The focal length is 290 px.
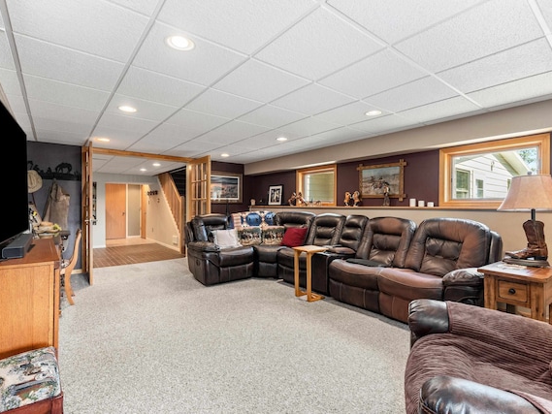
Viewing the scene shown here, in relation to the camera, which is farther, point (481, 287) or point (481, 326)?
point (481, 287)

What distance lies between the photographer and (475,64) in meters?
2.25

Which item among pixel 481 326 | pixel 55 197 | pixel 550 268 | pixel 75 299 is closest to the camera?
pixel 481 326

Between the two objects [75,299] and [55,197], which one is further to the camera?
[55,197]

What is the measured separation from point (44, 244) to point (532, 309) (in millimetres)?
3728

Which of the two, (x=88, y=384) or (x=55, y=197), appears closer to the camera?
(x=88, y=384)

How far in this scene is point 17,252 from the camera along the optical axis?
1504mm

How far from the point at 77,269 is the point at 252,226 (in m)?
3.25

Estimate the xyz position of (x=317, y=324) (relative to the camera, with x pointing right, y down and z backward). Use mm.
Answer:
(425, 1213, -3008)

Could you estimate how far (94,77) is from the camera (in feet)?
7.59

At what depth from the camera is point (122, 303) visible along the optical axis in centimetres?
354

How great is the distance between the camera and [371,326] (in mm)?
2996

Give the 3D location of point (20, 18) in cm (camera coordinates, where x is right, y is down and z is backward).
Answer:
(-144, -106, -157)

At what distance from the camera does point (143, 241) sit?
9.28m

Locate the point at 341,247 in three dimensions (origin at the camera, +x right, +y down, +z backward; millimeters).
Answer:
(954, 595, -4265)

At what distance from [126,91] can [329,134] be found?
2823 mm

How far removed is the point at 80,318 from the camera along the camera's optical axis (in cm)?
308

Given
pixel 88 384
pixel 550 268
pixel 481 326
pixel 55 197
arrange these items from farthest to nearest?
pixel 55 197 > pixel 550 268 > pixel 88 384 > pixel 481 326

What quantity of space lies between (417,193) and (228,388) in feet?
12.1

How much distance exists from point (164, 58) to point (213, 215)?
11.4ft

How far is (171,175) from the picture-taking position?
809cm

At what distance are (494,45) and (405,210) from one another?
2.67 m

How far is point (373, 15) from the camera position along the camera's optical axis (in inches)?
64.4
